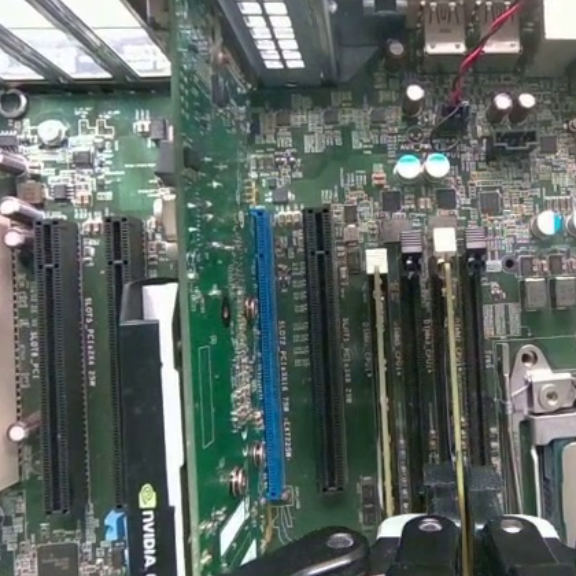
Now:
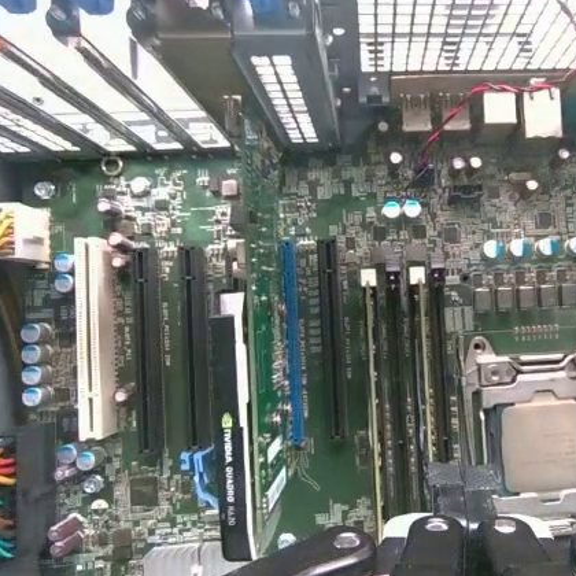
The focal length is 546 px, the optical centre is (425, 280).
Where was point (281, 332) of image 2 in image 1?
[250, 342]
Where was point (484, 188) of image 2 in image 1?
[538, 138]
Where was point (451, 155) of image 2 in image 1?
[491, 93]
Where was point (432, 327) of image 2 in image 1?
[465, 331]
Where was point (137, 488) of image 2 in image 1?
[49, 561]
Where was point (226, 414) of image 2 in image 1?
[147, 488]
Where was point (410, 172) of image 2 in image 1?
[434, 115]
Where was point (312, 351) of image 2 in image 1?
[296, 366]
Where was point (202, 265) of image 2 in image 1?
[140, 244]
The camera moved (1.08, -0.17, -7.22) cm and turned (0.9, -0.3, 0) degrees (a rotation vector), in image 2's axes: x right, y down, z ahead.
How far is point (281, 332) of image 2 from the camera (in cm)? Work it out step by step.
Same point in image 1: (250, 342)
Lens distortion: small
Corrected for the turn = (250, 342) rotated by (-0.9, 0.3, 0) degrees = (253, 351)
Shift in x = 253 - 281 = -28 px
Pixels from centre = 253 - 425 = -172 px
Depth = (focal length × move right - pixels from centre × move ahead) / shift = (546 × 1.08 - (-172) × (-7.22)) / (-28) = (589.68 - 1241.84) / (-28) = -652.16 / (-28) = 23.3 cm
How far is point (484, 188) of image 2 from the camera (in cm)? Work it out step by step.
Same point in image 1: (538, 138)
Lens distortion: small
Corrected for the turn = (538, 138) rotated by (-0.9, 0.3, 0) degrees = (541, 147)
Shift in x = 541 - 484 = 57 px
Pixels from centre = 541 - 425 = 116 px
Depth = (focal length × move right - pixels from centre × move ahead) / shift = (546 × 1.08 - 116 × (-7.22)) / 57 = (589.68 - (-837.52)) / 57 = 1427.2 / 57 = 25.0 cm
